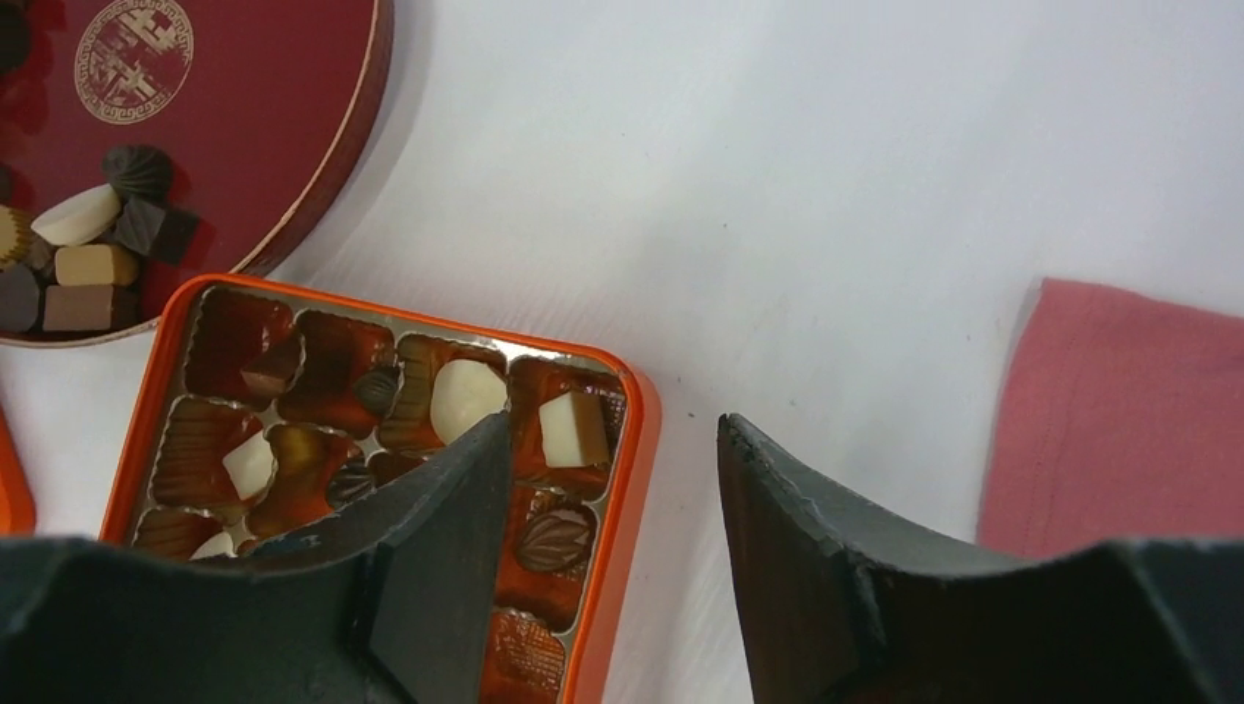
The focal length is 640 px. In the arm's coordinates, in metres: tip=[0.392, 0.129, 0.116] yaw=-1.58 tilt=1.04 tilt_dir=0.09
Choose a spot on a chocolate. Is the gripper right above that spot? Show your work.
Chocolate: pixel (135, 162)
Going straight down, the gripper lands at: (641, 431)
Error right in the picture ≈ -0.239 m
Error up in the picture ≈ 0.125 m
Picture right, in the arm's axes = (cos(yaw), sin(yaw)) = (cos(-1.58), sin(-1.58)) = (-0.009, -1.000)
Picture up, in the arm's axes = (-sin(yaw), cos(yaw)) = (1.000, -0.009)
Move = error right × picture right + error up × picture up = -0.239 × (-0.009, -1.000) + 0.125 × (1.000, -0.009) = (0.127, 0.238) m
New position = tip + move = (0.392, 0.129) + (0.127, 0.238) = (0.519, 0.367) m
Length of the move = √(0.127² + 0.238²) = 0.270 m
Lined up (within 0.02 m)? 0.270 ≥ 0.02, so no
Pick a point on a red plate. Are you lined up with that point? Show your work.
Red plate: pixel (235, 81)
Going straight down, the gripper lands at: (641, 431)
Error right in the picture ≈ -0.203 m
Error up in the picture ≈ 0.169 m
Picture right, in the arm's axes = (cos(yaw), sin(yaw)) = (cos(-1.58), sin(-1.58)) = (-0.009, -1.000)
Picture up, in the arm's axes = (-sin(yaw), cos(yaw)) = (1.000, -0.009)
Move = error right × picture right + error up × picture up = -0.203 × (-0.009, -1.000) + 0.169 × (1.000, -0.009) = (0.171, 0.201) m
New position = tip + move = (0.392, 0.129) + (0.171, 0.201) = (0.563, 0.330) m
Length of the move = √(0.171² + 0.201²) = 0.264 m
Lined up (within 0.02 m)? 0.264 ≥ 0.02, so no
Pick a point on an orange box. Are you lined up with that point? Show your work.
Orange box: pixel (528, 380)
Going straight down, the gripper lands at: (641, 431)
Error right in the picture ≈ -0.044 m
Error up in the picture ≈ 0.019 m
Picture right, in the arm's axes = (cos(yaw), sin(yaw)) = (cos(-1.58), sin(-1.58)) = (-0.009, -1.000)
Picture up, in the arm's axes = (-sin(yaw), cos(yaw)) = (1.000, -0.009)
Move = error right × picture right + error up × picture up = -0.044 × (-0.009, -1.000) + 0.019 × (1.000, -0.009) = (0.019, 0.044) m
New position = tip + move = (0.392, 0.129) + (0.019, 0.044) = (0.411, 0.173) m
Length of the move = √(0.019² + 0.044²) = 0.048 m
Lined up (within 0.02 m)? 0.048 ≥ 0.02, so no
